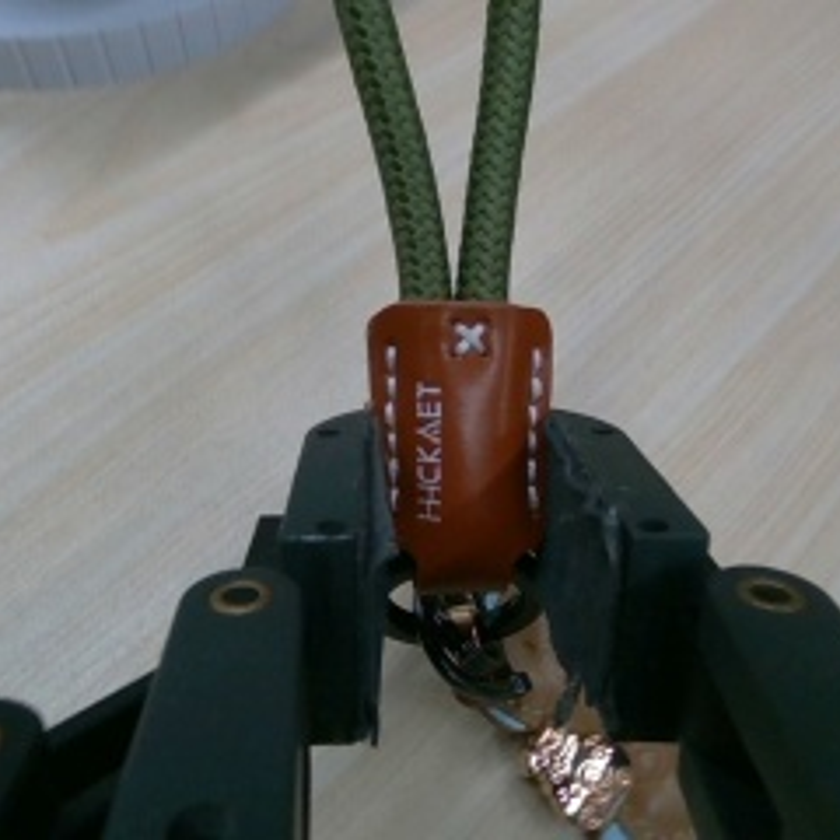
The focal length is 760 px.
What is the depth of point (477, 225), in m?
0.093
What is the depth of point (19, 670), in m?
0.132
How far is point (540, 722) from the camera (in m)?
0.117
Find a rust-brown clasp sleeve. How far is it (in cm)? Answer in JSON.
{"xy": [456, 355], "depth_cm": 9.1}
